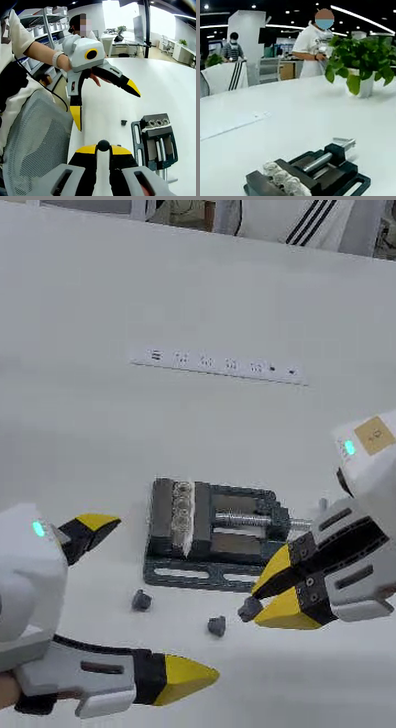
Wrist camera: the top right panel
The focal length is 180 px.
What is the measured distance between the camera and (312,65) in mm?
1711

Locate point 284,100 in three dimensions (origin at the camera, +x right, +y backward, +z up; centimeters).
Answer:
(-5.5, -74.9, -1.1)

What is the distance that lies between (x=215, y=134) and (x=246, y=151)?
155mm

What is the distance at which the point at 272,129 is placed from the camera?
46.3 centimetres

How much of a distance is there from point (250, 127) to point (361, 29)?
6136mm

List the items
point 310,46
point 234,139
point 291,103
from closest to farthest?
point 234,139
point 291,103
point 310,46

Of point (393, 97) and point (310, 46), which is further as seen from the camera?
point (310, 46)

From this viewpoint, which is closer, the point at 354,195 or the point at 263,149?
the point at 354,195

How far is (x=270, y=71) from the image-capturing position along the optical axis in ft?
11.25

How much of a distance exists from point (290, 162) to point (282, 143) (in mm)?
85

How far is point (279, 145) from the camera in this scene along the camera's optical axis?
0.38 metres

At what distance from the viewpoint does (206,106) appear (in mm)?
768

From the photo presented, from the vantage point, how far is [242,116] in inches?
23.16

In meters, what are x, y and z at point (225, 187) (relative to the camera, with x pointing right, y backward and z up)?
(-0.127, -0.250, -0.133)

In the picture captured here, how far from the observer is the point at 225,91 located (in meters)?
1.08

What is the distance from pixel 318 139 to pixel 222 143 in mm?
238

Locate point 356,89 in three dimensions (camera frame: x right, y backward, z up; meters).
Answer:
(0.248, -0.738, 0.038)

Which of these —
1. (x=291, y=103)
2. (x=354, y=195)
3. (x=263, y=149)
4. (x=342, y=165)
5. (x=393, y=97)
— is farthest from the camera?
(x=393, y=97)

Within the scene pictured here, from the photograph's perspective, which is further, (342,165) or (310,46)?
(310,46)

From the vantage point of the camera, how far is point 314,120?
0.52 meters

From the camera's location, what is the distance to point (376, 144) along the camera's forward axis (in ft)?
1.15

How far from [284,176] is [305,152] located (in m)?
0.15

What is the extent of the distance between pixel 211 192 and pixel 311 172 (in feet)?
0.56
